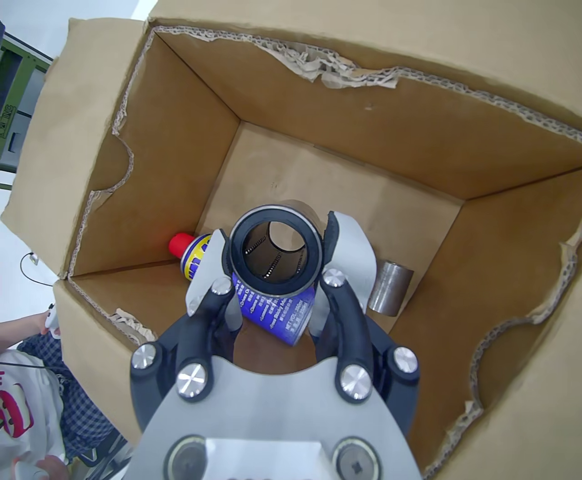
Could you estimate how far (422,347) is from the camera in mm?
168

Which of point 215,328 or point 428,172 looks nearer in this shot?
point 215,328

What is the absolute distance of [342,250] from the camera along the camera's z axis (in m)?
0.094

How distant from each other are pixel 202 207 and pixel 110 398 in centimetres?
22.3

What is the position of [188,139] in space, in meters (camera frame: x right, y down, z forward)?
(-0.101, -0.101, 0.233)

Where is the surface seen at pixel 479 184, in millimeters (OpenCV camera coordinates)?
(166, -40, 170)

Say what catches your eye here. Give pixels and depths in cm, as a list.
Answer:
- red cap [182,245]: 26.7 cm

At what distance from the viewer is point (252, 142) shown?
289 mm

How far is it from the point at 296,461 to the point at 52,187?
0.266m

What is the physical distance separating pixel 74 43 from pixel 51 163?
11.6 cm

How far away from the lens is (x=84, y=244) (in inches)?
7.27

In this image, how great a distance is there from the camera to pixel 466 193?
0.201 metres

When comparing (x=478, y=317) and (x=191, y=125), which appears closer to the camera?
(x=478, y=317)

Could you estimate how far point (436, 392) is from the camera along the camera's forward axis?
12.7 cm

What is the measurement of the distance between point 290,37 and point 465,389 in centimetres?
22.1

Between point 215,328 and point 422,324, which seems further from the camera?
point 422,324

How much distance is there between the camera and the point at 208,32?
14.1 cm

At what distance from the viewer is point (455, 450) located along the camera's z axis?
9.7cm
